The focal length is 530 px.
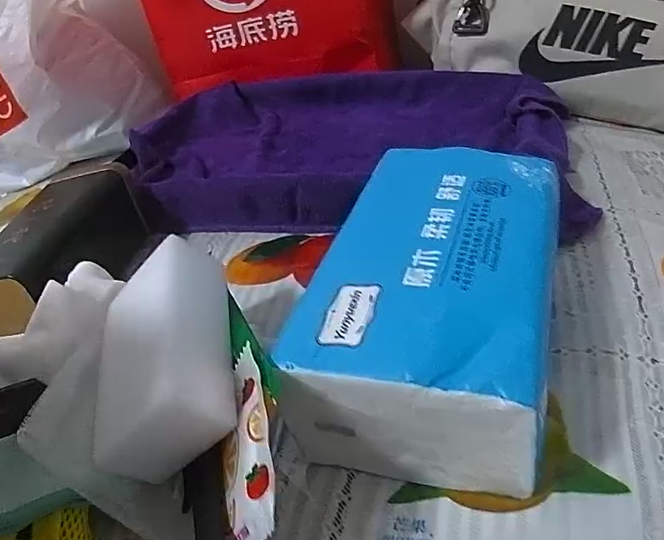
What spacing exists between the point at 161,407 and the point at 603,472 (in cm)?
15.8

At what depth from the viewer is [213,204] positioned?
13.29 inches

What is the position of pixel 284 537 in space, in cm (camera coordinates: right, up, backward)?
(-1.8, -9.3, -16.8)

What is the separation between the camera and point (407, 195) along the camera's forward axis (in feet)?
0.737

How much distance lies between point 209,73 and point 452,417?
0.481 m

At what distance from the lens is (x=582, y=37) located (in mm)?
375

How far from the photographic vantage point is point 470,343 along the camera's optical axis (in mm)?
152

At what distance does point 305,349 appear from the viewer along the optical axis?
0.164m

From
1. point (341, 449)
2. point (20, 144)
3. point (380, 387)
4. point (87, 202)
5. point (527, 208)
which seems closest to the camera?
point (380, 387)

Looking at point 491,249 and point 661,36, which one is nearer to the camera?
point 491,249

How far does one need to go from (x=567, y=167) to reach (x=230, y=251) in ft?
0.741

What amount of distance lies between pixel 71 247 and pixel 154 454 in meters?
0.176

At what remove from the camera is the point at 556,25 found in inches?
15.03

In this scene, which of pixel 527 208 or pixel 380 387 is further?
pixel 527 208

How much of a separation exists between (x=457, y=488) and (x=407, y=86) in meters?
0.370

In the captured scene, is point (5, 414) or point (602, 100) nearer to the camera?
point (5, 414)

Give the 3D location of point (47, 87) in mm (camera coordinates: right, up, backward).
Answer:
(-285, 202, -460)

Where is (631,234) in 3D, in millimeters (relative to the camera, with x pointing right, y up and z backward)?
(171, 29, -271)

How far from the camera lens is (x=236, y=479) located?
0.493ft

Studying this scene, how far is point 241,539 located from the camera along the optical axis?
142 millimetres

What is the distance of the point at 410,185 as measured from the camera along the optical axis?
0.757 feet

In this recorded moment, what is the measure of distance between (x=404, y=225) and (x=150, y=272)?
101mm

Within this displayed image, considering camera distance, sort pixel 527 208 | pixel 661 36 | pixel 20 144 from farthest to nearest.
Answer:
pixel 20 144 > pixel 661 36 > pixel 527 208
